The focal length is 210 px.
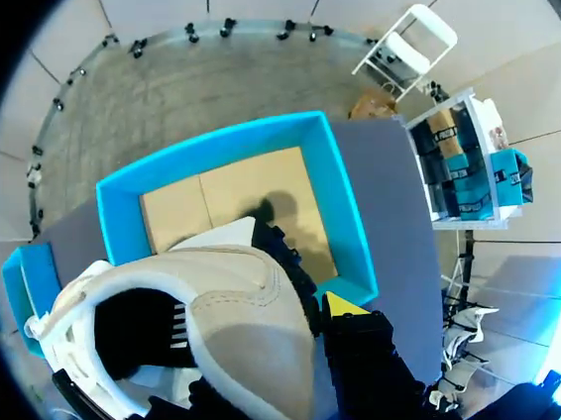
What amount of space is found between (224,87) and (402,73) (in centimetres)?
167.3

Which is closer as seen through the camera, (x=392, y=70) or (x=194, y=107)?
(x=194, y=107)

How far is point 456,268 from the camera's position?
1404 millimetres

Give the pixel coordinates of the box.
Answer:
[339,201]

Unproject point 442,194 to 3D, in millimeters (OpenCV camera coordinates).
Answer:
(1096, -117, 1110)

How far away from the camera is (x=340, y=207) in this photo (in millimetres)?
321

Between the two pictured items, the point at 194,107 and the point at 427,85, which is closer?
the point at 194,107

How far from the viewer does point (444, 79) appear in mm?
1330

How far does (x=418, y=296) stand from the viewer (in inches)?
17.56

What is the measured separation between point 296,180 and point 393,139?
299 millimetres

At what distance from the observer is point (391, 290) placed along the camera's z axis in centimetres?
43.3

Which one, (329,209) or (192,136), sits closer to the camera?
(329,209)

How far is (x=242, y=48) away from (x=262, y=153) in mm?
1440

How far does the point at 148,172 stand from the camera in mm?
280

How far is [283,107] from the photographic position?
123.0 centimetres

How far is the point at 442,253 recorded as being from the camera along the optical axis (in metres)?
1.405

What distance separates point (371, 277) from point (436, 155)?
4.061ft

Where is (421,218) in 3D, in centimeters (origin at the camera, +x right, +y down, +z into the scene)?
(37.4, 2.0, 46.4)
